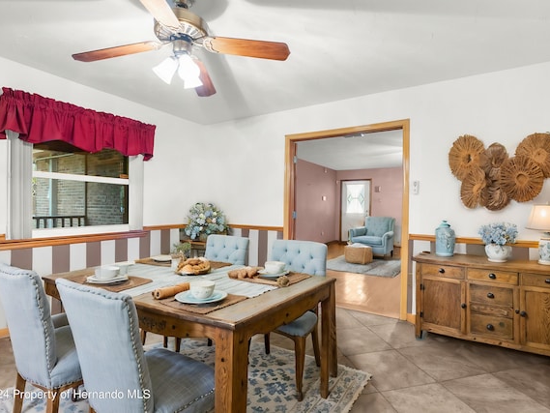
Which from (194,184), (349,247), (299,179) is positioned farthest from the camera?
(299,179)

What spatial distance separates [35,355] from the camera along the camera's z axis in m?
1.46

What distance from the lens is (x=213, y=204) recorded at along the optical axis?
4569mm

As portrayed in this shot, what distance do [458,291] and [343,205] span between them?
23.1 ft

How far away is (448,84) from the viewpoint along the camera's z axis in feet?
9.85

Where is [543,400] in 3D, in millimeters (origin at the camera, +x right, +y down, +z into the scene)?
(1663, 1203, 1867)

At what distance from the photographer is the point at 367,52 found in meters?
2.48

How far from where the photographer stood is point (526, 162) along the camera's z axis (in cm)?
260

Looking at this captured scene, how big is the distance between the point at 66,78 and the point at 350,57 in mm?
2768

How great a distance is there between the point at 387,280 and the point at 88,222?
4200 mm

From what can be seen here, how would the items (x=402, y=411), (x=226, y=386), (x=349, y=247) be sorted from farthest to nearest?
1. (x=349, y=247)
2. (x=402, y=411)
3. (x=226, y=386)

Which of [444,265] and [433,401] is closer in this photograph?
[433,401]

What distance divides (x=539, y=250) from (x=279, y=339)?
2287mm

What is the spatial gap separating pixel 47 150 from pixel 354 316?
11.8 feet

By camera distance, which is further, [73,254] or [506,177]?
[73,254]

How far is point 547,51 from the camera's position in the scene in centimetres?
243

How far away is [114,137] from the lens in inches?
138

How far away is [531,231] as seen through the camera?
266 centimetres

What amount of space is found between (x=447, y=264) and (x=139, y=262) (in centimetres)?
256

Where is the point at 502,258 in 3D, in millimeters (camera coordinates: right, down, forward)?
(1889, 435, 2518)

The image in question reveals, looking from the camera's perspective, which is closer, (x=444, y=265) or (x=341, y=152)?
(x=444, y=265)

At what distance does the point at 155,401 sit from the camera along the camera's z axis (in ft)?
4.00

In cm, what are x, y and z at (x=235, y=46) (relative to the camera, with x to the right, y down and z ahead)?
(-23, -92, 179)
